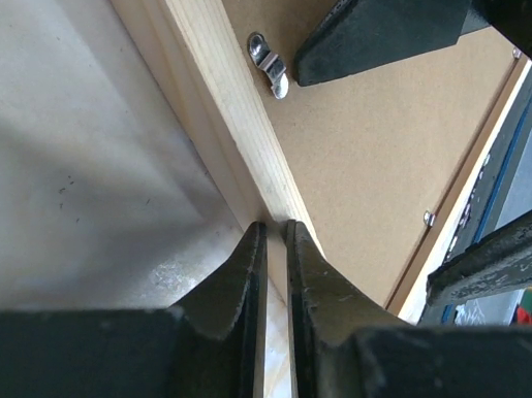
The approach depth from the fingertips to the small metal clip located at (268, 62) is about 3.8 cm.
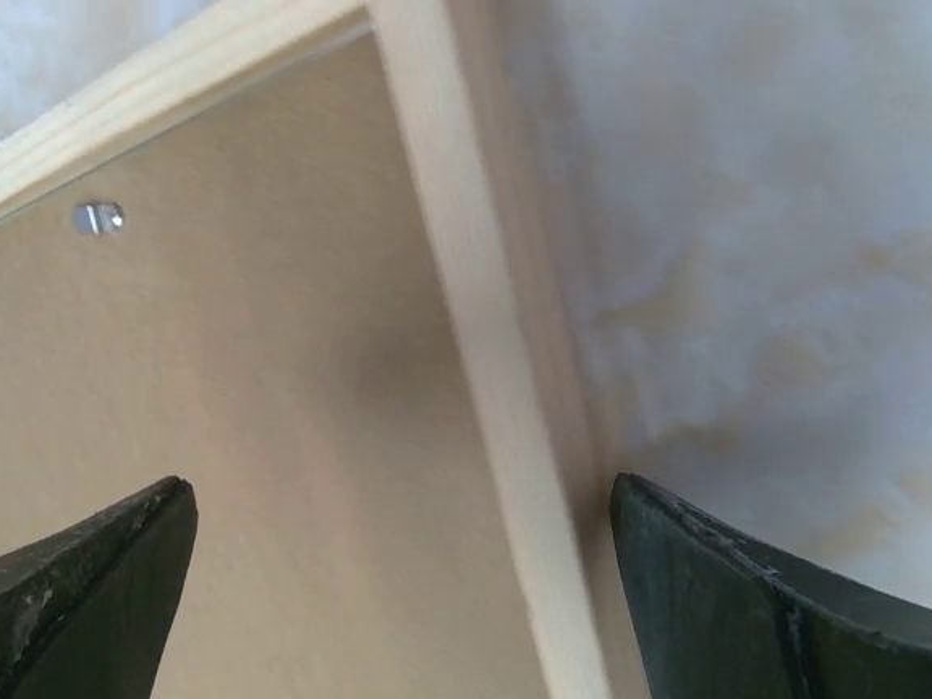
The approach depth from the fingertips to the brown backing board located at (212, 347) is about 5.6 cm.
